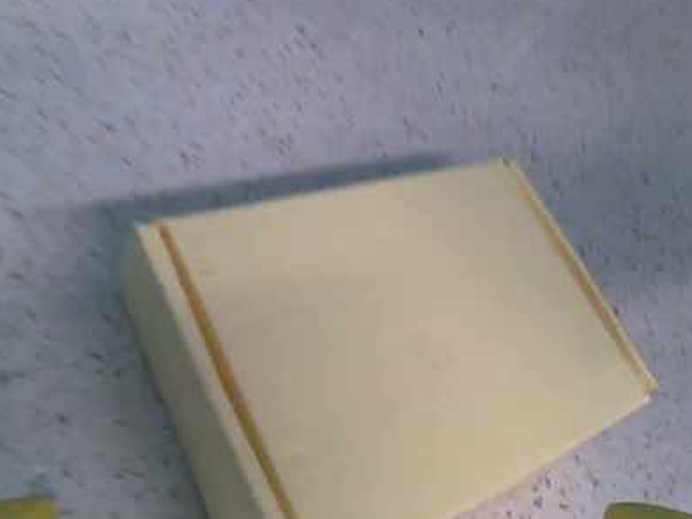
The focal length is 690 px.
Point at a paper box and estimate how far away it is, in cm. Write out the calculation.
Location: (390, 365)
Edge pixels: (330, 192), (456, 512)
Size in pixels = √((456 - 330)² + (512 - 192)²) = 344 px
Real size ≈ 10.1 cm
Distance from the camera = focal length × real size / size in pixels = 690 × 10.1 / 344 = 20.3 cm
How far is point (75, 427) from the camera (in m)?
0.192
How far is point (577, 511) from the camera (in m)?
0.257
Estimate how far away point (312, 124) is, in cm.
28.5
